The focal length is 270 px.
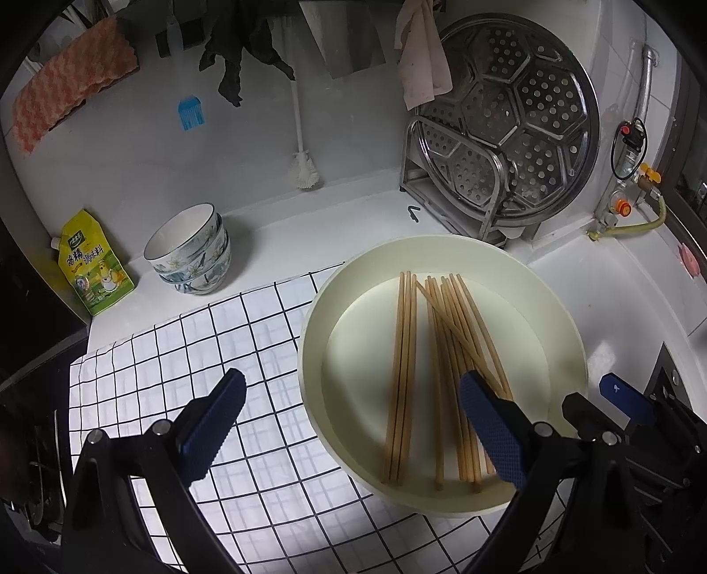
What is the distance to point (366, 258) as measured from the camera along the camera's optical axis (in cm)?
28.8

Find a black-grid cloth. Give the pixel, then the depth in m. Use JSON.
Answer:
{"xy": [185, 348], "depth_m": 0.297}

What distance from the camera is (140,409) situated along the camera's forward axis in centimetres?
24.6

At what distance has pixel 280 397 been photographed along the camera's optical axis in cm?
27.1

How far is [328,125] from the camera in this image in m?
0.365

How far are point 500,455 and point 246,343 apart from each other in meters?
0.299

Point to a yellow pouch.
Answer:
[90, 269]

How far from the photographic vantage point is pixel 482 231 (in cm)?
34.4

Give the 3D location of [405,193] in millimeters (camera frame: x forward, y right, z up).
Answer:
(499, 104, 202)

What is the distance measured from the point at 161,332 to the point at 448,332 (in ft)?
1.207

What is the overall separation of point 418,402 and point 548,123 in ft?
1.116

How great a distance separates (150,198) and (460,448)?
521 mm

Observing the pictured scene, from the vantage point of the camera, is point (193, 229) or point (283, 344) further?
point (193, 229)

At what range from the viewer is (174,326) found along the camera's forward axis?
305 mm

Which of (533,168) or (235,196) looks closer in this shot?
(533,168)

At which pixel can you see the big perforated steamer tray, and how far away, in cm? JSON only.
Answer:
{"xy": [517, 115], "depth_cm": 22.8}

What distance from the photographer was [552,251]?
0.402 metres

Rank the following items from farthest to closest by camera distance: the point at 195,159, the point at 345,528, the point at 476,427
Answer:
the point at 195,159 > the point at 345,528 > the point at 476,427

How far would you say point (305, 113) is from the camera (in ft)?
1.097

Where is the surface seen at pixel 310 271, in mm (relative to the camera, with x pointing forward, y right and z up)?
(381, -60, 36)
